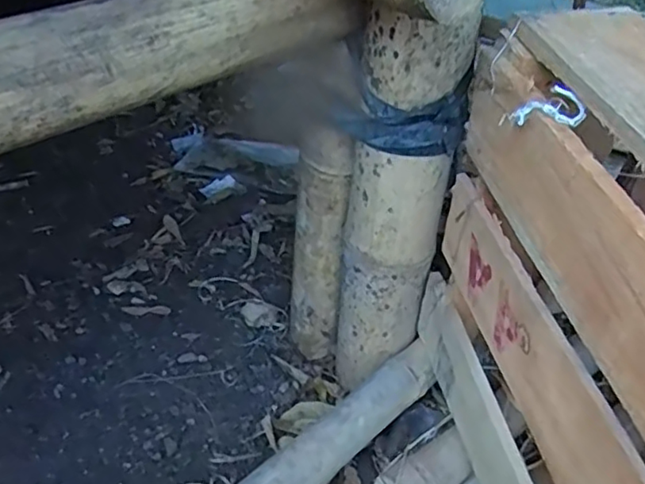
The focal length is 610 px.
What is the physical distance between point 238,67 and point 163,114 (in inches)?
33.18

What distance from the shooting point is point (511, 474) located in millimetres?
453

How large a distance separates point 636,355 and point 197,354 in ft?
1.741

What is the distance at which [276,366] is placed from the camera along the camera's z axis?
0.714m

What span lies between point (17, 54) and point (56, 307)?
519mm

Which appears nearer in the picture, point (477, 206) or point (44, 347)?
point (477, 206)

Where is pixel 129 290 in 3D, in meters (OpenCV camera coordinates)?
(-0.254, 0.064, 0.798)

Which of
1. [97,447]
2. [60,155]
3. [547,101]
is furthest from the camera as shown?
[60,155]

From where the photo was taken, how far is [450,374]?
55.7cm

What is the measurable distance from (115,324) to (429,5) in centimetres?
58.1

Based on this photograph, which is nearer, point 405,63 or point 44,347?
point 405,63

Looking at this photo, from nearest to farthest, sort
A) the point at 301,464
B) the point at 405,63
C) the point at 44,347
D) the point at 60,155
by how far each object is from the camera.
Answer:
1. the point at 405,63
2. the point at 301,464
3. the point at 44,347
4. the point at 60,155

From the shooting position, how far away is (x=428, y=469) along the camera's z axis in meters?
0.554

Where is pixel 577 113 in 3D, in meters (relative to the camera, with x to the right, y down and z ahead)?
(0.141, -0.071, 0.334)

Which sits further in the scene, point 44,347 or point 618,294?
point 44,347

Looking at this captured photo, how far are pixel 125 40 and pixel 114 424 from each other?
442mm

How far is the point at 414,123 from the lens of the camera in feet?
1.494

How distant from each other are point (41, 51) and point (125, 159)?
2.520 ft

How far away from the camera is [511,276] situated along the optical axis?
0.425 m

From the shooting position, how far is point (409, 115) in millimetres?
450

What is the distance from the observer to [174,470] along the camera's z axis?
2.004 ft

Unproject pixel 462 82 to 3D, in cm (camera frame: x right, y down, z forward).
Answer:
(10.5, -12.0, 45.4)

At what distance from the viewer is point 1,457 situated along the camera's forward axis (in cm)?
59.5
